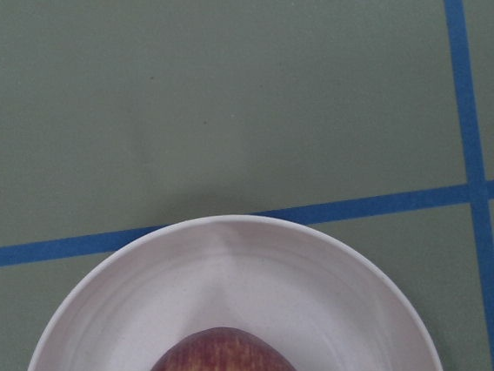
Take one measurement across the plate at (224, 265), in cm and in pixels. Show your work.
Real size ≈ 16.3 cm
Opposite edges: (57, 309), (414, 309)
Size in the image = 414 − 57 = 357 px
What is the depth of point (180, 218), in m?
0.211
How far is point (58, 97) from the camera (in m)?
0.209
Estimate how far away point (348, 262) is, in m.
0.190
